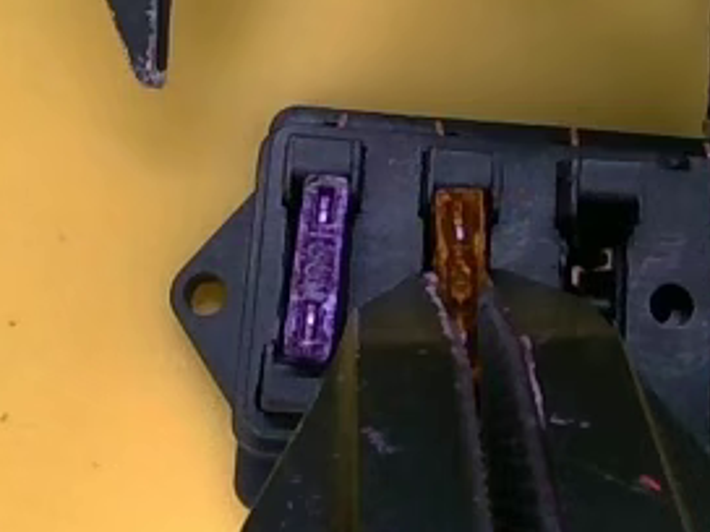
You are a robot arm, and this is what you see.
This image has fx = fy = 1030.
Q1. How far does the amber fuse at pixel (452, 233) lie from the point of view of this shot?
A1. 0.109 m

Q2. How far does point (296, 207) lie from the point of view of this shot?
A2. 0.113 m

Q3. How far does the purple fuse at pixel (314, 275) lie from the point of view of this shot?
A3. 0.109 m

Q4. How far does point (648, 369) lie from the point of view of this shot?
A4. 0.111 m

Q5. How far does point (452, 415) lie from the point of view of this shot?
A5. 0.070 m

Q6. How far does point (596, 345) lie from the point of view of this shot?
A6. 0.082 m

